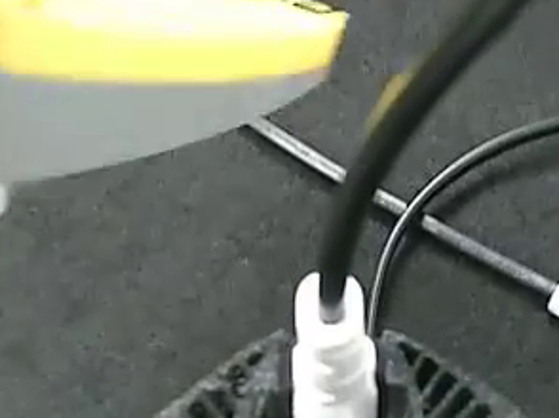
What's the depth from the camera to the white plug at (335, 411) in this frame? 12.4 cm
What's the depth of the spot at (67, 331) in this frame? 24.1 cm
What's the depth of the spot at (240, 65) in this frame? 13.5 cm
